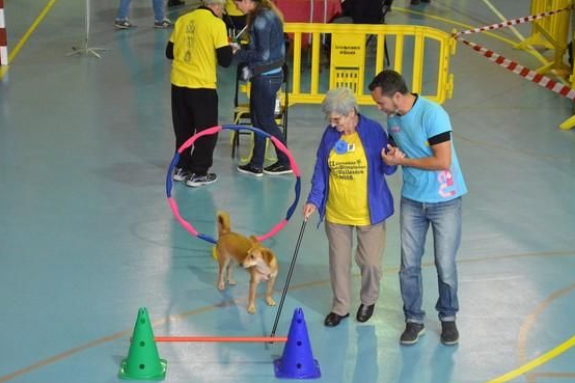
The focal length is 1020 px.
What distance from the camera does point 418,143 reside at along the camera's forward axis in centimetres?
726

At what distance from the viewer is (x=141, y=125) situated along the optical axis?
1305 cm

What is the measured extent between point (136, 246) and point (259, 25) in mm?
2740

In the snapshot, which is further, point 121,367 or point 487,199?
point 487,199

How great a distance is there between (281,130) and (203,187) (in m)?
1.69

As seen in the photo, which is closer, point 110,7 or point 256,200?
point 256,200

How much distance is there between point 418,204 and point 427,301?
4.44 ft

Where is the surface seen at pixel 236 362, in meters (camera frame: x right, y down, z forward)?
(-0.38, 1.27, 7.51)

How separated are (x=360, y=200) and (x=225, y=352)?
1.53m

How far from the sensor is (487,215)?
10.3m

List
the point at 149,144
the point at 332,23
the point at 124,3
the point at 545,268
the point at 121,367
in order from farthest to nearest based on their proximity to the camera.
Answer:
the point at 124,3 → the point at 332,23 → the point at 149,144 → the point at 545,268 → the point at 121,367

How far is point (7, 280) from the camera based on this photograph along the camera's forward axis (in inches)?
341

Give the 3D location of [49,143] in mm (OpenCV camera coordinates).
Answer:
(-2871, -576, 12227)

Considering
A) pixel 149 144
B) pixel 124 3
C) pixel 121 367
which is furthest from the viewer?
pixel 124 3

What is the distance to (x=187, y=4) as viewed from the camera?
20915 mm

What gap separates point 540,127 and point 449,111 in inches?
51.3

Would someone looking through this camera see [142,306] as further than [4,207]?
No

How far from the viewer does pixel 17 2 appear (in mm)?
20706

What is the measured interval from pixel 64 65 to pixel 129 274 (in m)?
7.72

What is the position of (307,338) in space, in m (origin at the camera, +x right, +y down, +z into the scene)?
(0.14, 1.05, 7.28)

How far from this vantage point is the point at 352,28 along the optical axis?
45.7ft

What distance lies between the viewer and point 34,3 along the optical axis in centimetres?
2069

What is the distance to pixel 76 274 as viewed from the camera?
8.81 meters
